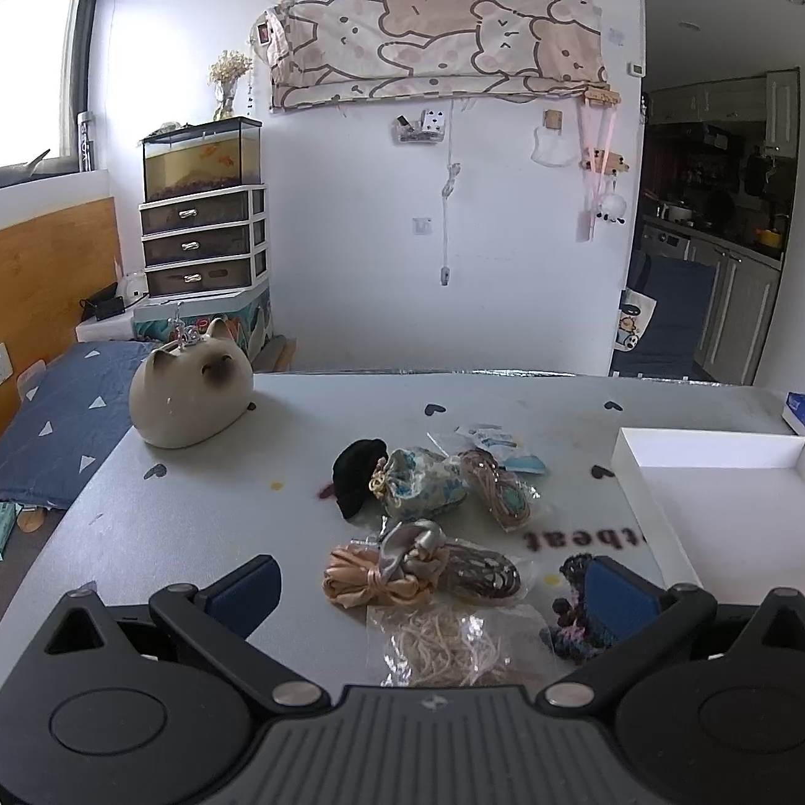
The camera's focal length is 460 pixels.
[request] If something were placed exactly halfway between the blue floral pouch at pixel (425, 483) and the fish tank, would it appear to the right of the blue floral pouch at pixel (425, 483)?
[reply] no
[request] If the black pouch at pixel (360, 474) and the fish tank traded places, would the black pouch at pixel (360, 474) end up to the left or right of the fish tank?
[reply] left
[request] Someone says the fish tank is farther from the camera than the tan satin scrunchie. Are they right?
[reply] yes
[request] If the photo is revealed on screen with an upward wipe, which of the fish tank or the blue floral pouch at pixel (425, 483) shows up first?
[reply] the blue floral pouch
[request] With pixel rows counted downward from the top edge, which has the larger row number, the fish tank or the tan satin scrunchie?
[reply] the tan satin scrunchie
